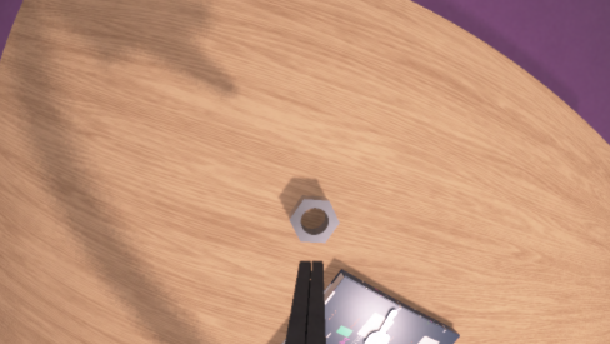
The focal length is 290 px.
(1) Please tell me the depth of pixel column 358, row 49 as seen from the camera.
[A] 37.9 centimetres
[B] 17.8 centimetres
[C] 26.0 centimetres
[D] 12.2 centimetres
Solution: C
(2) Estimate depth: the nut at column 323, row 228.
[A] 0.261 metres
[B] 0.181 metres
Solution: A
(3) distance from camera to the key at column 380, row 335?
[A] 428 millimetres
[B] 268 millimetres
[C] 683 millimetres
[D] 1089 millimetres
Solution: B
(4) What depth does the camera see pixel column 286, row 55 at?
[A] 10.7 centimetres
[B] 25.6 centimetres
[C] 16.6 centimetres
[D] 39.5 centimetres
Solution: B
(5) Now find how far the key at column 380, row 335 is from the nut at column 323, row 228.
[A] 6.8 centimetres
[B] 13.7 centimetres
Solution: B
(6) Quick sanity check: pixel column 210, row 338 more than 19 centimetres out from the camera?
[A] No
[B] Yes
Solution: B
